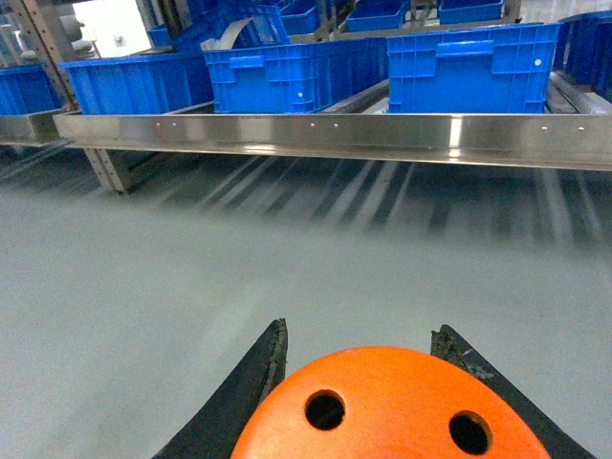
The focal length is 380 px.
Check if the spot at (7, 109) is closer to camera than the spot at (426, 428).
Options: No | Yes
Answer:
No
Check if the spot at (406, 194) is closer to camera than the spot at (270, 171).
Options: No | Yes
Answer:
Yes
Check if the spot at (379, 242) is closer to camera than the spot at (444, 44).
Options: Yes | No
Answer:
No
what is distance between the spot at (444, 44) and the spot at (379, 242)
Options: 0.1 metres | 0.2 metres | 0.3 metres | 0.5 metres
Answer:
0.5 metres
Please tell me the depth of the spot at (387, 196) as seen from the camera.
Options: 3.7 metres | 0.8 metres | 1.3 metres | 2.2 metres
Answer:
1.3 metres
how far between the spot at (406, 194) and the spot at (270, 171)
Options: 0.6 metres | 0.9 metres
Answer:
0.6 metres
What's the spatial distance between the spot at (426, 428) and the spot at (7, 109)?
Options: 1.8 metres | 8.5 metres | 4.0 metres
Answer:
1.8 metres
